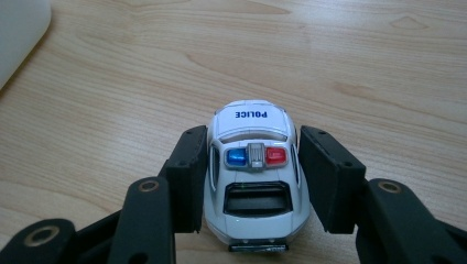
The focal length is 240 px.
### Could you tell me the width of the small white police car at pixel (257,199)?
3.6 cm

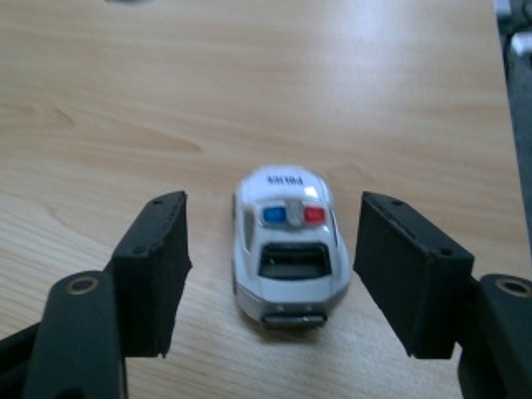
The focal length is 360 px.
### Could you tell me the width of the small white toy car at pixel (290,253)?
3.8 cm

